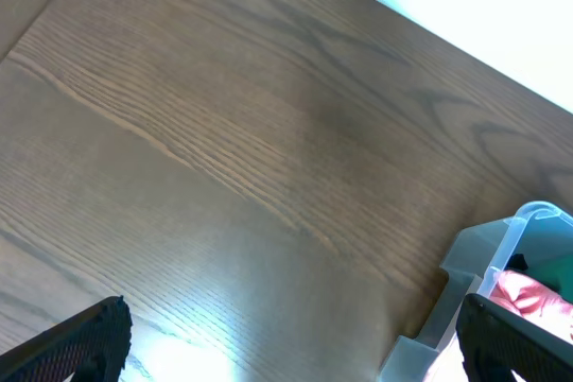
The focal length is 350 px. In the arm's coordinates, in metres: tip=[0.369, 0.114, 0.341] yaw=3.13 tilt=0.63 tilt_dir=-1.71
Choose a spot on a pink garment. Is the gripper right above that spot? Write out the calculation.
Pink garment: at (521, 295)
Going straight down, the gripper lands at: (258, 264)
Gap right in the image: about 0.257 m
Gap up in the image: about -0.025 m
Image right, in the arm's axes = (cos(yaw), sin(yaw)) = (cos(3.13), sin(3.13)) = (-1.000, 0.012)
Image up, in the arm's axes = (-sin(yaw), cos(yaw)) = (-0.012, -1.000)
Move = gap right * image right + gap up * image up = 0.257 * (-1.000, 0.012) + (-0.025) * (-0.012, -1.000) = (-0.257, 0.028) m
Goal = tip + move = (0.369, 0.114) + (-0.257, 0.028) = (0.112, 0.142) m
Distance to move = sqrt((-0.257)^2 + 0.028^2) = 0.259 m
Lined up (within 0.02 m)? 0.259 >= 0.02, so no
